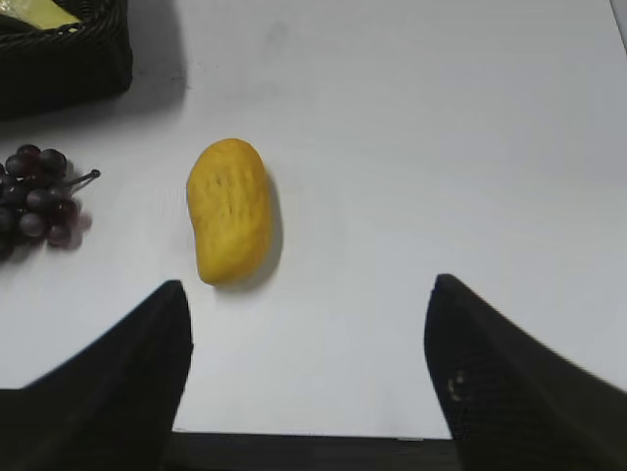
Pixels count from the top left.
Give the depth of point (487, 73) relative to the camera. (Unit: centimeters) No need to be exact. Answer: 45 cm
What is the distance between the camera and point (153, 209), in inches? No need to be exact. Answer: 16 in
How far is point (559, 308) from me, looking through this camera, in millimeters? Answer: 359 mm
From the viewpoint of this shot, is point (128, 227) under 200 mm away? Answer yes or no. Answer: no
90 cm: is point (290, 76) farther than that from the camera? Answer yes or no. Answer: no
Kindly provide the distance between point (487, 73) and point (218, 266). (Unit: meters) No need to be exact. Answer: 0.30 m
